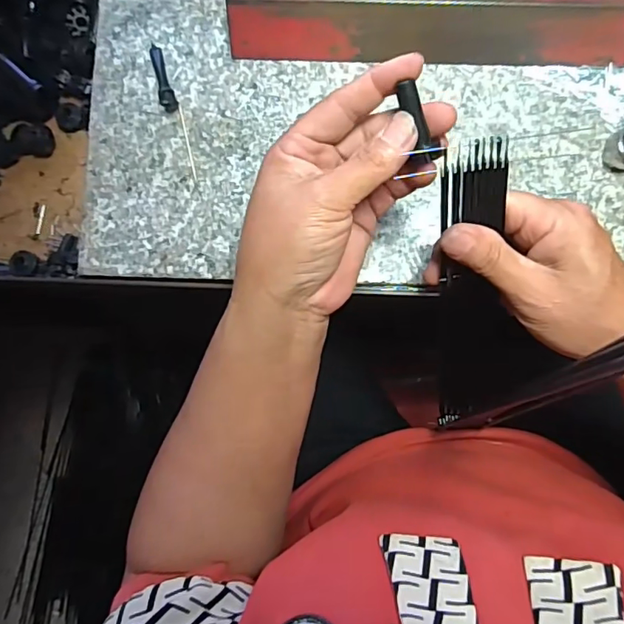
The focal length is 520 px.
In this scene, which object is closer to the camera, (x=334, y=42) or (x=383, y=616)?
(x=383, y=616)

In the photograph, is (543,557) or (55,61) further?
(55,61)

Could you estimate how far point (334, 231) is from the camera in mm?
237

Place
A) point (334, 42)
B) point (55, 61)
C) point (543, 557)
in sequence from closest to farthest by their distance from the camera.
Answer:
1. point (543, 557)
2. point (334, 42)
3. point (55, 61)

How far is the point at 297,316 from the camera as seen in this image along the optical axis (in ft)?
0.850

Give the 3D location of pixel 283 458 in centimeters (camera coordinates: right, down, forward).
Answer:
(-1.6, 8.6, 30.3)

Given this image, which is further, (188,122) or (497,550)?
(188,122)

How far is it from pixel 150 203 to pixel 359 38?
0.176 metres

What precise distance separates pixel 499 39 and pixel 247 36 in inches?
6.52

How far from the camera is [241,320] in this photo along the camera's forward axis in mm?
254

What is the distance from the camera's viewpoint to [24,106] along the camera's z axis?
37.3 cm

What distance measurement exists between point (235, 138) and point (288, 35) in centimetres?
7.6

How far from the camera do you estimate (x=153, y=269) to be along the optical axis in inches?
13.62

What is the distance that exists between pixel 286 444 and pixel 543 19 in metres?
0.309

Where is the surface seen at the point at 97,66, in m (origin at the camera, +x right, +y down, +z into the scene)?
(-0.149, -0.171, 0.364)

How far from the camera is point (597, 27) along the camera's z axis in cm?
32.3

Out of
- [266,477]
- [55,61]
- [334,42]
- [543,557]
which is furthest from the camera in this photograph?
[55,61]

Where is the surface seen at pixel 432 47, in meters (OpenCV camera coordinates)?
(0.080, -0.175, 0.339)

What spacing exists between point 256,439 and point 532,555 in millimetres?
151

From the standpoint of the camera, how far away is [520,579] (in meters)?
0.243

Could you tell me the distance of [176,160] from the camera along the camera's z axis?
35.2 centimetres

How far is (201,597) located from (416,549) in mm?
113

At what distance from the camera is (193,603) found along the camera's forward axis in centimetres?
26.2
